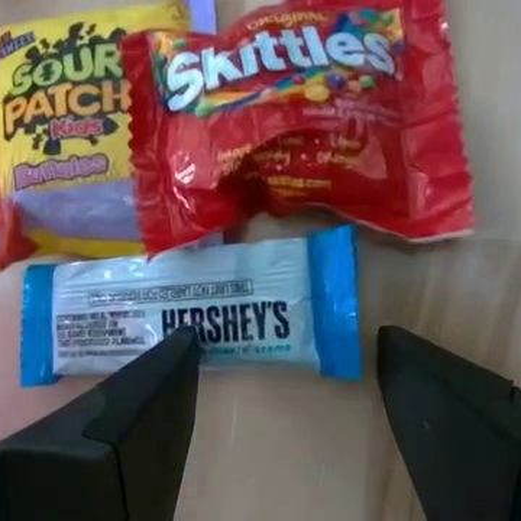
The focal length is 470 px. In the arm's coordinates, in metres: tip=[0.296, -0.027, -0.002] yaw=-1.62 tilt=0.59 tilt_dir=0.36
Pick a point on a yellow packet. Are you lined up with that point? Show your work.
Yellow packet: pixel (45, 201)
Going straight down, the gripper lands at: (290, 346)
Gap right in the picture ≈ -0.060 m
Gap up in the picture ≈ 0.037 m
Picture right, in the arm's axes = (cos(yaw), sin(yaw)) = (cos(-1.62), sin(-1.62)) = (-0.049, -0.999)
Picture up, in the arm's axes = (-sin(yaw), cos(yaw)) = (0.999, -0.049)
Move = gap right * picture right + gap up * picture up = -0.060 * (-0.049, -0.999) + 0.037 * (0.999, -0.049) = (0.040, 0.058) m
Target = tip + move = (0.296, -0.027) + (0.040, 0.058) = (0.336, 0.031) m
Length of the move = sqrt(0.040^2 + 0.058^2) = 0.070 m
Lined up (within 0.02 m)? 0.070 >= 0.02, so no
